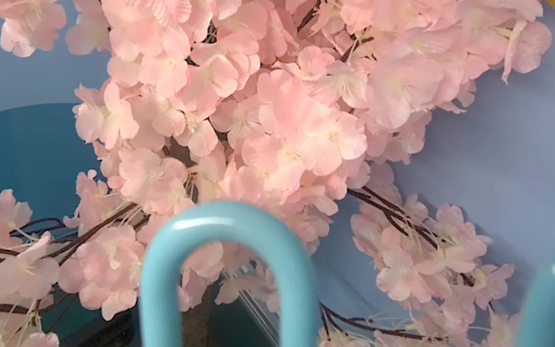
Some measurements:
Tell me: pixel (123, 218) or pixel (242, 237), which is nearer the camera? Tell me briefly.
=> Pixel (242, 237) is nearer.
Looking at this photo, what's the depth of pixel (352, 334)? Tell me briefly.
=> It's 41.7 centimetres away.
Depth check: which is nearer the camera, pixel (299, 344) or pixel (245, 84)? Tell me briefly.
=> Pixel (299, 344), by the look of it.
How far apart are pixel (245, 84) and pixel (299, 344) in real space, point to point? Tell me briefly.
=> My estimate is 22.6 centimetres.
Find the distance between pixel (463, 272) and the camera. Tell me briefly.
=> Looks like 34.3 centimetres.
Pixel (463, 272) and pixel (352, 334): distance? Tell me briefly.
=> ~11.9 centimetres
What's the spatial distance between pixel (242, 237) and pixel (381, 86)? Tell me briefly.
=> The distance is about 16.7 centimetres.
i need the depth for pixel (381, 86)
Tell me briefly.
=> 22.6 centimetres or so.
